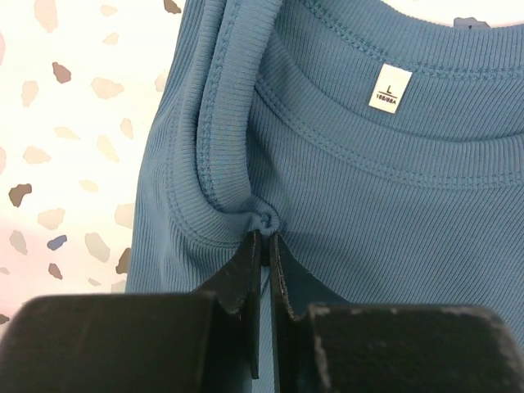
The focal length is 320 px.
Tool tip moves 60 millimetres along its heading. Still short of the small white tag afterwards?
No
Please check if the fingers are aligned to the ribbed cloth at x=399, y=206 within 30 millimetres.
No
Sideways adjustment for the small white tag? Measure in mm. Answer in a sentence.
For the fingers to line up with the small white tag, the hand should shift 51 millimetres right.
